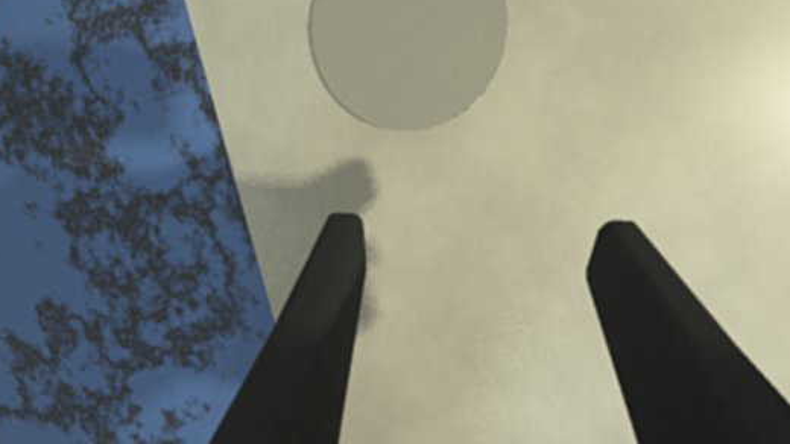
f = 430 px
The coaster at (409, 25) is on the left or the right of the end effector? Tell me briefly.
Left, judging by the image.

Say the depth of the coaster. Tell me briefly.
Maybe 7.2 inches.

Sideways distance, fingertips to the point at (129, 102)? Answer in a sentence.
It comes to 6.8 inches to the left.

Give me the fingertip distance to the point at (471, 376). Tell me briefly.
5.8 inches, roughly.

